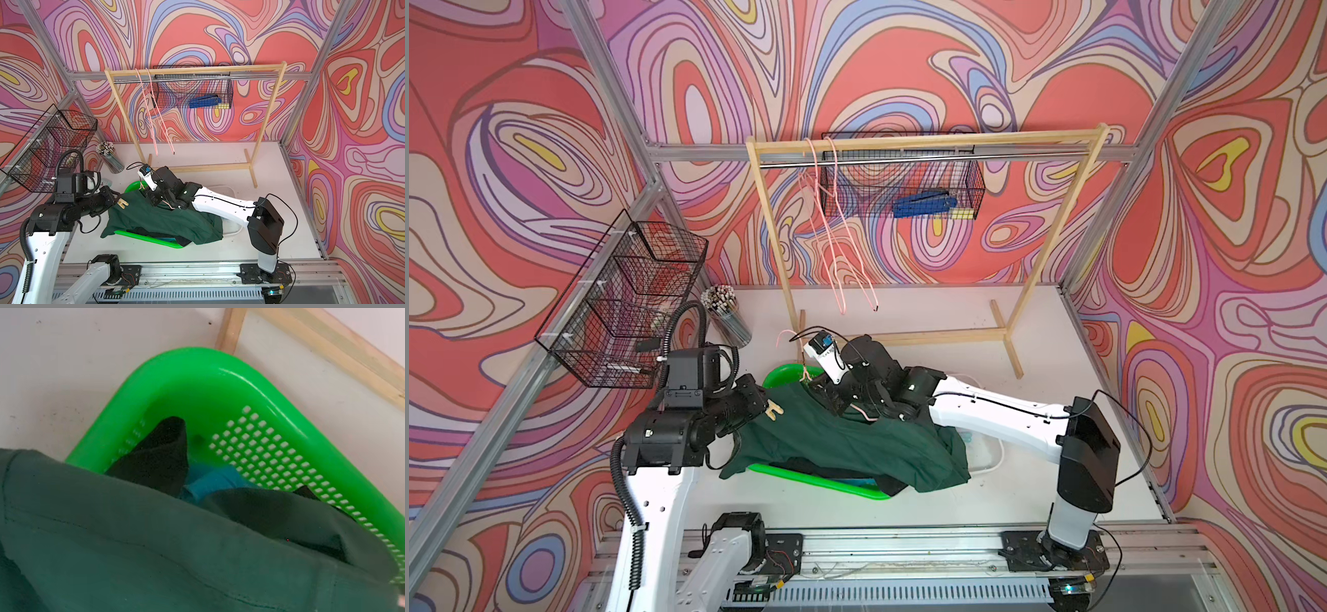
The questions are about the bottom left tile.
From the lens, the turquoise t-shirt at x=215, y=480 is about 29.3 cm away.
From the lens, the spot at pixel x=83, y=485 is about 17.8 cm away.
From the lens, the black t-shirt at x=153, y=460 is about 28.6 cm away.
